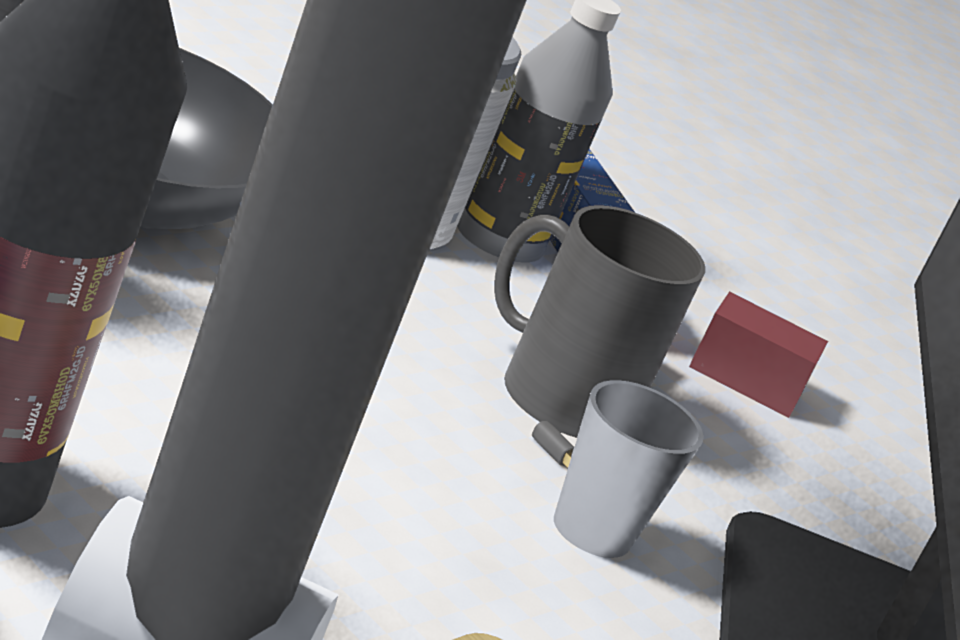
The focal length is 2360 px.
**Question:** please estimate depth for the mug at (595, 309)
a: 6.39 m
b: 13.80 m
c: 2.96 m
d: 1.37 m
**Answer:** d: 1.37 m

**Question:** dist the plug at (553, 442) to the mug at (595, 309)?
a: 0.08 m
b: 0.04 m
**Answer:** a: 0.08 m

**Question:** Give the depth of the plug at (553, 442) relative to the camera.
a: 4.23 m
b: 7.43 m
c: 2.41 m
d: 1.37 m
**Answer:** d: 1.37 m

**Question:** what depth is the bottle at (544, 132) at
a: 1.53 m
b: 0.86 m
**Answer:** a: 1.53 m

